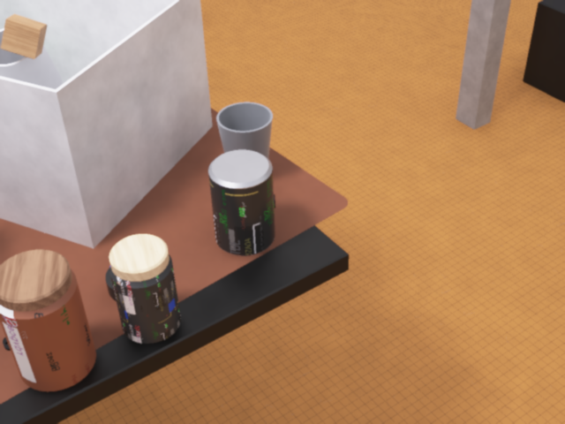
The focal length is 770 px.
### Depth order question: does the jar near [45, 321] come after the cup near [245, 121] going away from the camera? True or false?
false

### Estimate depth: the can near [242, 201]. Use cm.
It's roughly 87.2 cm from the lens.

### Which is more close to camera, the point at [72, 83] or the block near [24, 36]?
Going with the point at [72, 83].

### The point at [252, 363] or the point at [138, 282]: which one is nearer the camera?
It's the point at [138, 282].

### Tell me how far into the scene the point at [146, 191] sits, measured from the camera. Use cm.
It's 102.9 cm away.

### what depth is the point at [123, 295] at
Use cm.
About 77.8 cm.

